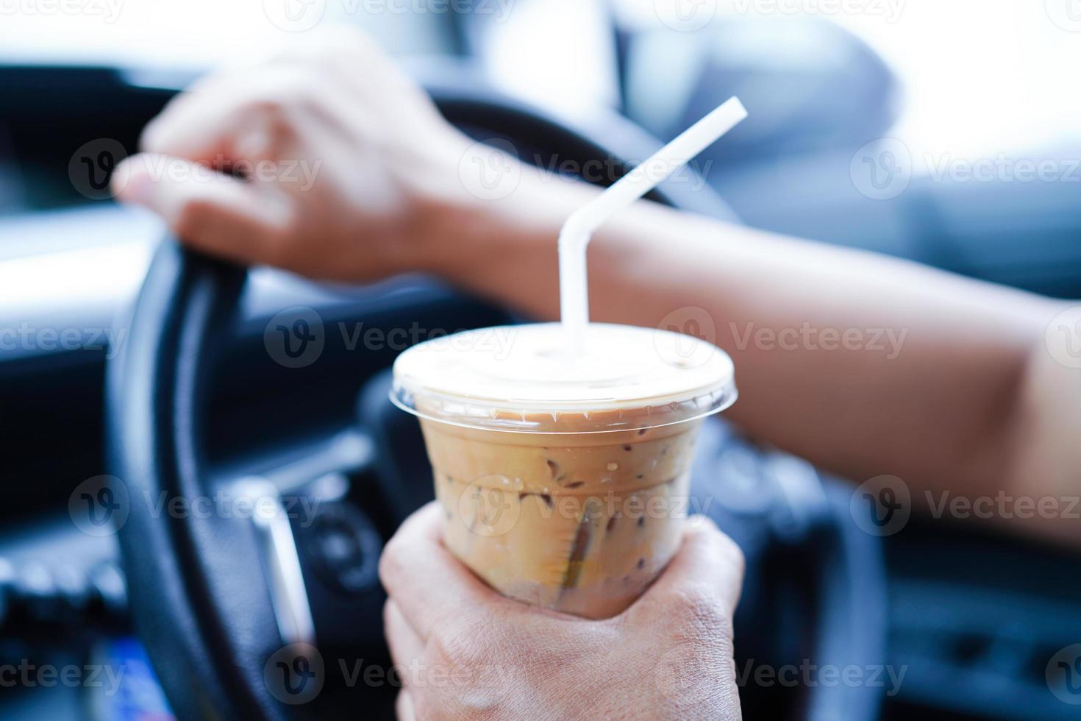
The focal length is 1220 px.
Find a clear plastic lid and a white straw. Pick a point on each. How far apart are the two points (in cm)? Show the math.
Clear plastic lid: at (562, 382), depth ≈ 34.4 cm
White straw: at (620, 201), depth ≈ 34.7 cm
Difference in the image plane ≈ 5.4 cm
Depth difference = 34.7 - 34.4 = 0.3 cm
Straight-line distance = √(difference in the image plane² + depth difference²) = √(5.4² + 0.3²) = 5.4 cm
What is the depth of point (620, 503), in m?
0.35
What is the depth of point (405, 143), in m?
0.49
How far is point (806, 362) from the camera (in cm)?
47.8
